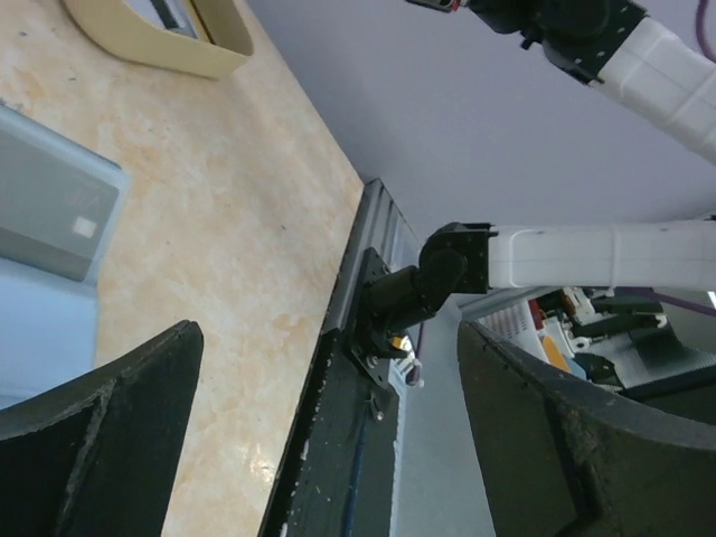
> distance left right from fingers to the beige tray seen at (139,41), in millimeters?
134 mm left
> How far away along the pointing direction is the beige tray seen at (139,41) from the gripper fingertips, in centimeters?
26.3 cm
